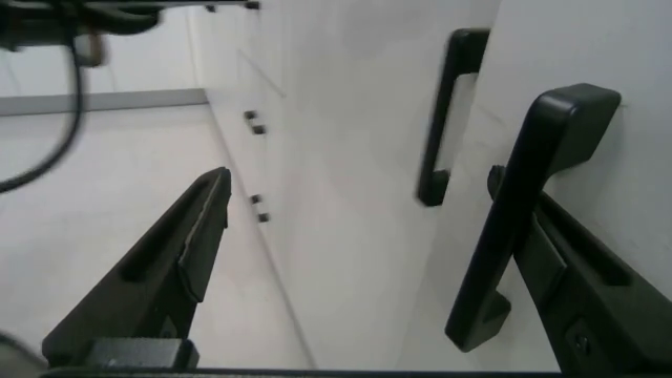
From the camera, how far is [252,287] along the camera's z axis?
2.848 ft

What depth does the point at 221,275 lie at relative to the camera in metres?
0.89

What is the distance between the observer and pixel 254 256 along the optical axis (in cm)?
95.8

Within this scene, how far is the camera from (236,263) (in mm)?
933
